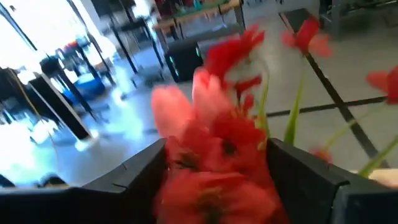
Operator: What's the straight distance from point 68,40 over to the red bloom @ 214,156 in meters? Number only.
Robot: 4.30
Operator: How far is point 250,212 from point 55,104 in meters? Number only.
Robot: 2.89
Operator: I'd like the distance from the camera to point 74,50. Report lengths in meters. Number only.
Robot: 3.41
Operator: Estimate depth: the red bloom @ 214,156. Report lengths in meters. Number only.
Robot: 0.09
